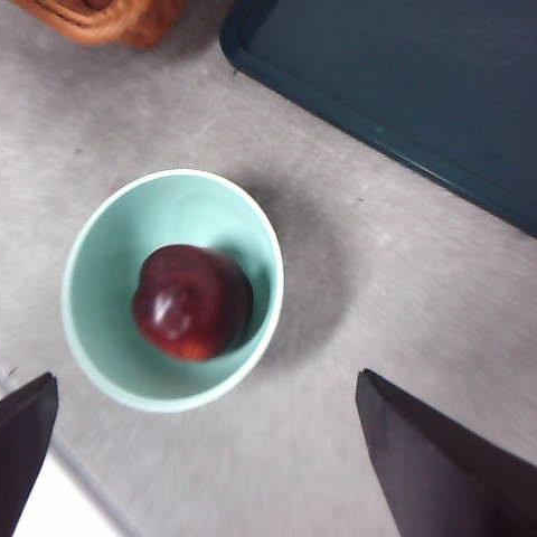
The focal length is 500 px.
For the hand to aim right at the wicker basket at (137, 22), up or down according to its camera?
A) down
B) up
B
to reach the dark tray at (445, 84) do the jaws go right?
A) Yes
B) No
A
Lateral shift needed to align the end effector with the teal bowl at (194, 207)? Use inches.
Left 0.3 inches
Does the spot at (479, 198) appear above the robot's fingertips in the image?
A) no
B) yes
B
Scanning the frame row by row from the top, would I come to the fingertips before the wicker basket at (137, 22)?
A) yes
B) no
B
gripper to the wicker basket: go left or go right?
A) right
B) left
B
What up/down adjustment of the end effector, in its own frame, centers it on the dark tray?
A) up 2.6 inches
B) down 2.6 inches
A
